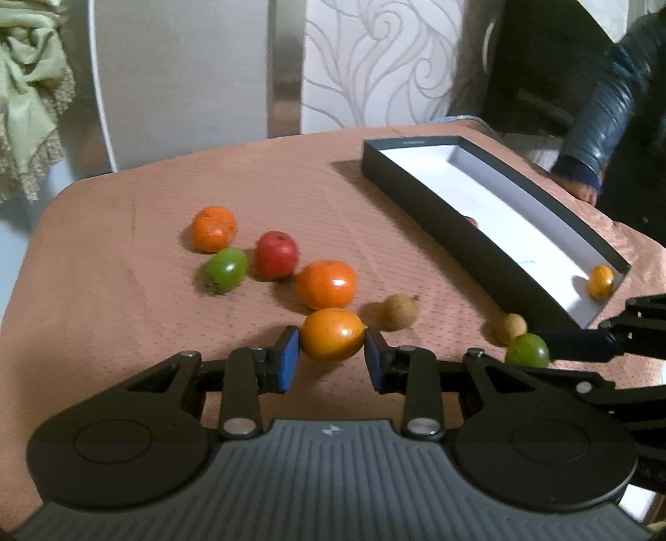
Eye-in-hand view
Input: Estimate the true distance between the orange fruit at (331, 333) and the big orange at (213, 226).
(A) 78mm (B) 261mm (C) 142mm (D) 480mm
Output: (C) 142mm
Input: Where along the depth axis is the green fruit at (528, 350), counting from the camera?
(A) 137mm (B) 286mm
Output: (A) 137mm
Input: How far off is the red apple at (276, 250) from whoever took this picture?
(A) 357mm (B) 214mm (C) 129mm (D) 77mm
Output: (B) 214mm
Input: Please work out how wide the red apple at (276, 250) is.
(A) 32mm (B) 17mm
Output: (A) 32mm
